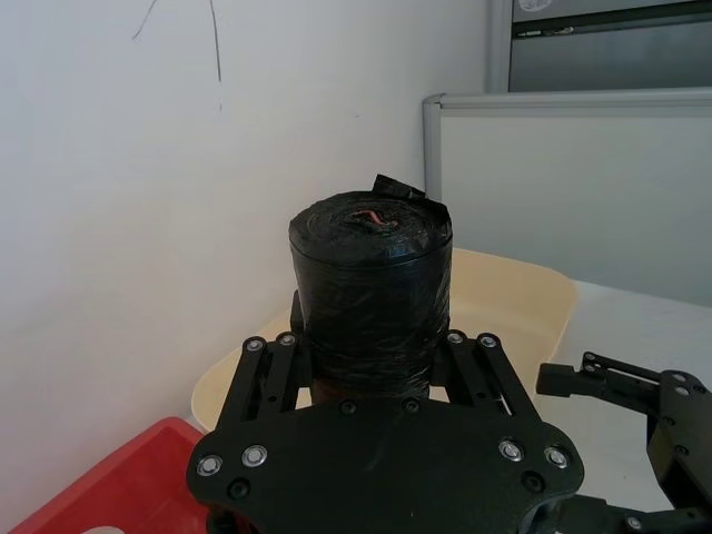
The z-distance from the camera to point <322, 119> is 56.8 centimeters.
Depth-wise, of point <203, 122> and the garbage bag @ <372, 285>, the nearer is the garbage bag @ <372, 285>.
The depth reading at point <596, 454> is 43.5 centimeters.
